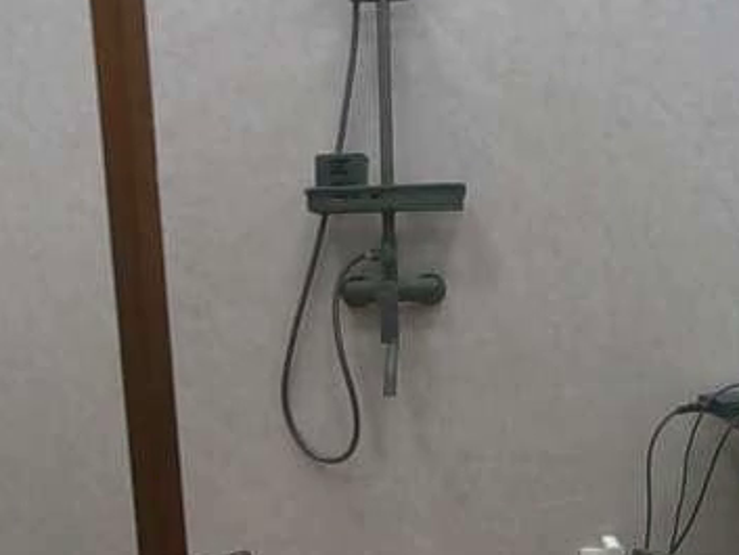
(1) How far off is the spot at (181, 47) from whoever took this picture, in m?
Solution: 1.584 m
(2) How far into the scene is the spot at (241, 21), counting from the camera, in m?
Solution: 1.569 m
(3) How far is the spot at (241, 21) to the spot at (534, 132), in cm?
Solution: 56.8 cm
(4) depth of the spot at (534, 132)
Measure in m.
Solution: 1.512 m
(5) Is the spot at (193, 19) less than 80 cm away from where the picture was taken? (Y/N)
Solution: N
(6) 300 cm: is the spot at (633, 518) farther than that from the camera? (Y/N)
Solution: N
